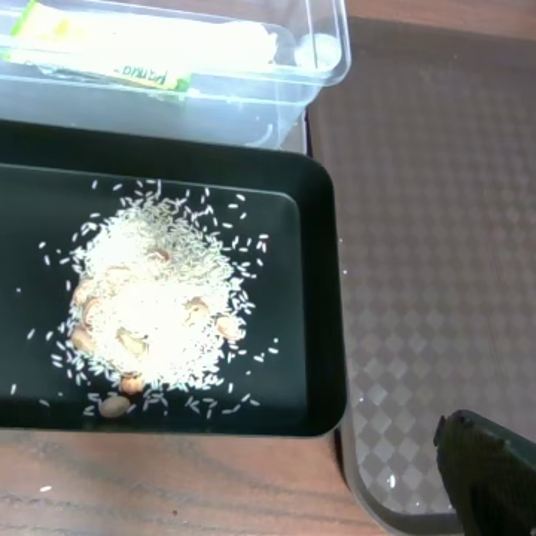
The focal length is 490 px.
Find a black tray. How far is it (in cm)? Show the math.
Pixel: (8, 180)
Endpoints: (96, 429), (108, 134)
Span in the image = √((108 - 96)² + (429 - 134)²) = 295 px
Real span ≈ 18.8 cm
Distance from the camera = focal length × real span / span in the image = 490 × 18.8 / 295 = 31.2 cm
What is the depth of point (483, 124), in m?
0.421
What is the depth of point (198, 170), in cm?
34.6
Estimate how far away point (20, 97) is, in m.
0.295
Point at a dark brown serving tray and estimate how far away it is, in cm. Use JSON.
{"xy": [509, 289], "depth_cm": 37.1}
